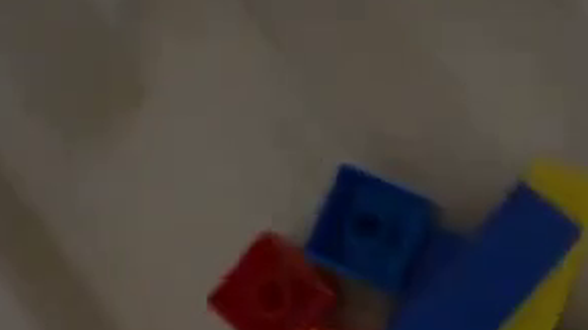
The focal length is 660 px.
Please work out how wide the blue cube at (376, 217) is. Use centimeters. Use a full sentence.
A gripper closing on the blue cube at (376, 217) needs an opening of about 3.3 cm.

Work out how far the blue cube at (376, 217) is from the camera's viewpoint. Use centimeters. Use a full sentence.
Looking through the camera, the blue cube at (376, 217) is about 21.3 cm away.

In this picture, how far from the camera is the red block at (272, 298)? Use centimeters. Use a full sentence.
Relative to the camera, the red block at (272, 298) sits at a depth of 21.7 cm.

